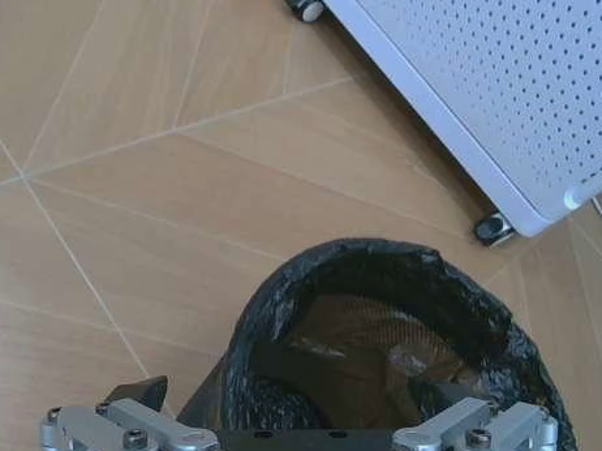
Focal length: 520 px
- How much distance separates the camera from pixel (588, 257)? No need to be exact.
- around 927 mm
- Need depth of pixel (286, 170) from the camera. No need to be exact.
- around 726 mm
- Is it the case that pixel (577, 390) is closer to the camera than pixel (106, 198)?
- no
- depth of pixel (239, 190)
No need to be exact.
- around 671 mm
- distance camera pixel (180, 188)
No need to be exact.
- around 634 mm
